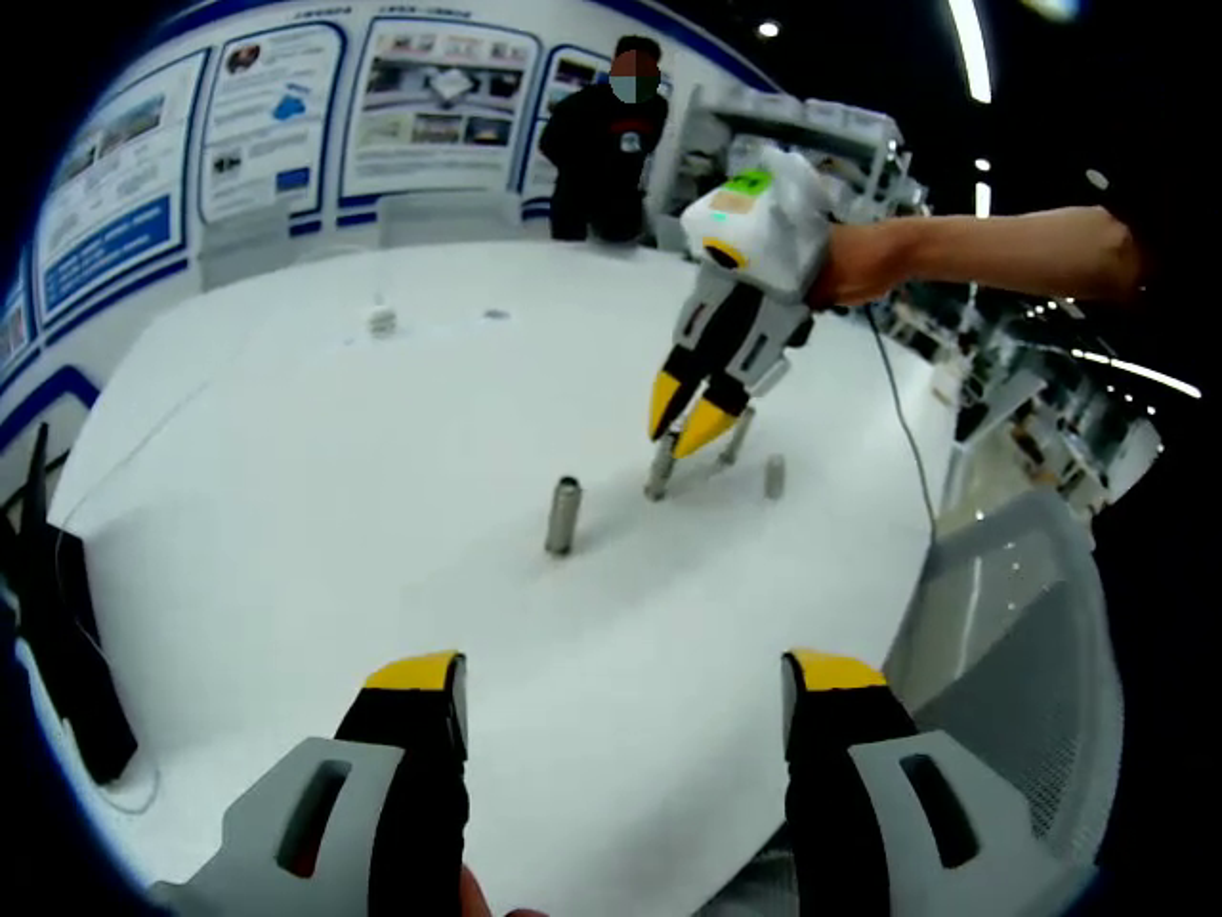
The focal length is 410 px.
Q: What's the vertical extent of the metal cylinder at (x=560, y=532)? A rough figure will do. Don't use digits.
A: fifty-eight millimetres
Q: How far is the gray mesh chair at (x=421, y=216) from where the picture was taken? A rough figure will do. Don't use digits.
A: eight hundred twenty-nine millimetres
